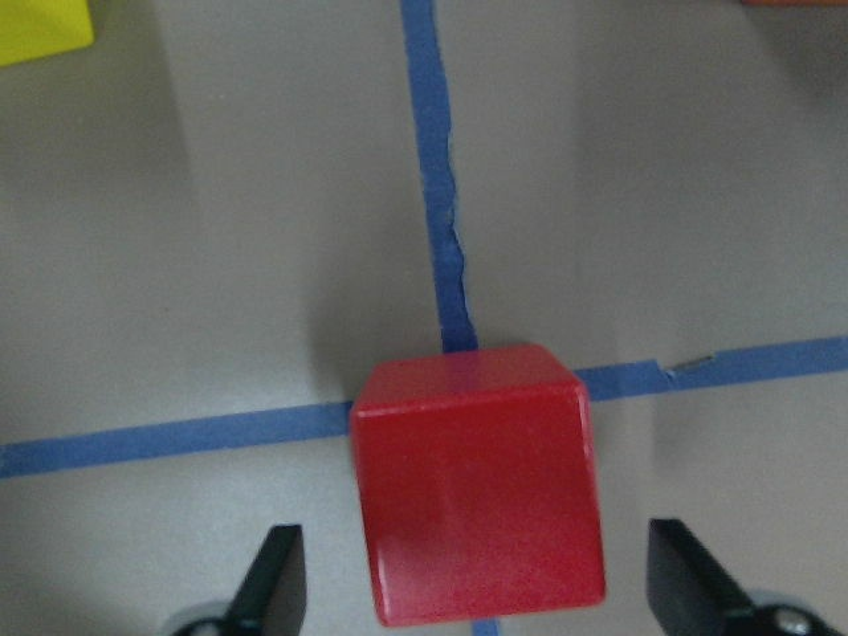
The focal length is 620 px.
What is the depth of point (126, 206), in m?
0.170
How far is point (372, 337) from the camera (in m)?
0.174
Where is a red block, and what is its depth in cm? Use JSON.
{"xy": [475, 464], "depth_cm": 12.7}
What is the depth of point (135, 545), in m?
0.182
